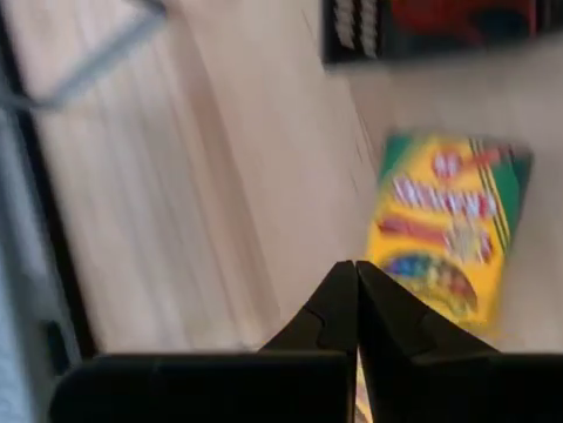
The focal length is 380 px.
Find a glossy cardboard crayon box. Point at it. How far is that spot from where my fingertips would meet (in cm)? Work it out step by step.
Where the fingertips would meet: at (356, 281), depth ≈ 11.0 cm
Glossy cardboard crayon box: at (447, 226), depth ≈ 20.1 cm
Ahead = object depth - fingertip depth = 20.1 - 11.0 = 9.1 cm
Right of the fingertips ≈ 5.7 cm
Down from the fingertips ≈ -1.3 cm
Straight-line distance = √(ahead² + right² + down²) = √(9.1² + 5.7² + (-1.3)²) = 10.8 cm
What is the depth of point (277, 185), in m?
0.288
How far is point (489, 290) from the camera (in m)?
0.193
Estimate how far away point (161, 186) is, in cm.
35.7
